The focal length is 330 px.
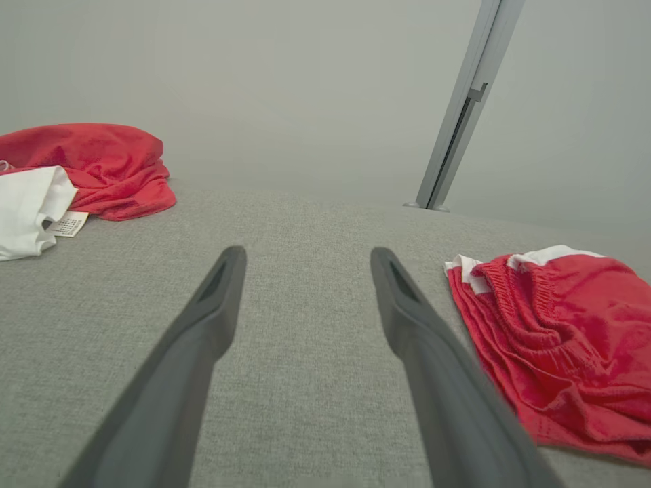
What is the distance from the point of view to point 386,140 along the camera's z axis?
677 millimetres

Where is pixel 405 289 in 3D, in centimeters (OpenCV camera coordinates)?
(2.1, 1.2, 8.9)

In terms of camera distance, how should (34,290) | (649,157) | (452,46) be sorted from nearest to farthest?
(34,290)
(452,46)
(649,157)

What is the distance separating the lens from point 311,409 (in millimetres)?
188

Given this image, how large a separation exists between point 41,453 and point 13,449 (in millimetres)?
14

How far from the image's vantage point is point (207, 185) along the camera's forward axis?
1.364ft

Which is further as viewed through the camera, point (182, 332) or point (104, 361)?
point (104, 361)

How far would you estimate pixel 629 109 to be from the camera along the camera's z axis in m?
0.632

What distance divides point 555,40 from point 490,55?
11.4 centimetres

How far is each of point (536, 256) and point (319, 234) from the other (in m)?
0.191

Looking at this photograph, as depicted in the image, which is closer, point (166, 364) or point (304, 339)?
point (166, 364)

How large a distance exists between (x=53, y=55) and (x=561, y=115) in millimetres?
997

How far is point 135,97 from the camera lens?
633 millimetres

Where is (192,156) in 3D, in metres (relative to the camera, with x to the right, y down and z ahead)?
(-0.285, -0.189, 0.699)

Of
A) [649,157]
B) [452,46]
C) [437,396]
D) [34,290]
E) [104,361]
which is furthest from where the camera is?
[649,157]

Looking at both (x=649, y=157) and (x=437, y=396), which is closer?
(x=437, y=396)

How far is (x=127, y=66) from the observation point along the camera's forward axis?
1.971 feet

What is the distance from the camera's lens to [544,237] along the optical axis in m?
0.417

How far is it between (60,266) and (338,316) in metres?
0.220

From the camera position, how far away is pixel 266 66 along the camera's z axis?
603mm

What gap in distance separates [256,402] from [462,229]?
0.313 metres

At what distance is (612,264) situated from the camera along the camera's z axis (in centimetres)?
26.9

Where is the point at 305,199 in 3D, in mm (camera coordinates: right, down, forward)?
(-25, -55, 410)
